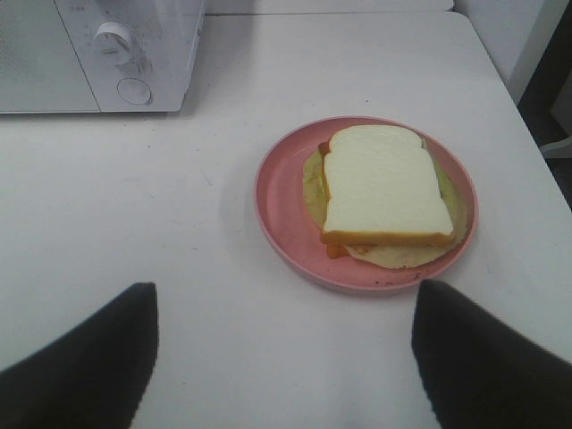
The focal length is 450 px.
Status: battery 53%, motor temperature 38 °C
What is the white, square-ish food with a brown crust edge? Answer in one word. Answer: Bread
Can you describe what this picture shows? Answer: A piece of bread sits on top of other flat food pieces on a pink plate on a white table, with a grey device with round knobs behind it and two dark gripper fingers at the bottom edge.
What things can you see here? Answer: I can see a plate with bread and other food on it, a white table, part of a grey device and two dark gripper fingers.
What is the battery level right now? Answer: The battery is at 53%.
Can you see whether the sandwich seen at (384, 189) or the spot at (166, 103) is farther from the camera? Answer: Of the sandwich seen at (384, 189) and the spot at (166, 103), the one with the larger depth is the spot at (166, 103).
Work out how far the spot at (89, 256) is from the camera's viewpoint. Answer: Relative to the camera, the spot at (89, 256) sits at a depth of 415 mm.
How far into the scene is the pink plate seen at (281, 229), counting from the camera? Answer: Along the camera's viewing axis, the pink plate seen at (281, 229) is 430 mm out.
